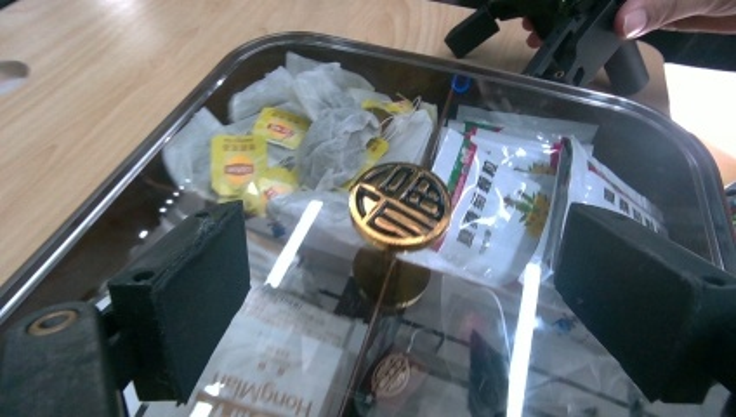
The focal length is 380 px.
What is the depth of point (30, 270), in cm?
13.9
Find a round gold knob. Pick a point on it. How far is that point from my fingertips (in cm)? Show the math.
Where the fingertips would meet: pixel (400, 233), depth ≈ 11.4 cm
Round gold knob: pixel (400, 205), depth ≈ 12.0 cm
Ahead = object depth - fingertip depth = 12.0 - 11.4 = 0.6 cm
Right of the fingertips ≈ 0.1 cm
Down from the fingertips ≈ -0.8 cm
Distance = √(ahead² + right² + down²) = √(0.6² + 0.1² + (-0.8)²) = 1.0 cm
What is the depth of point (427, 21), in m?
0.357
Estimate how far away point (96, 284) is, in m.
0.165
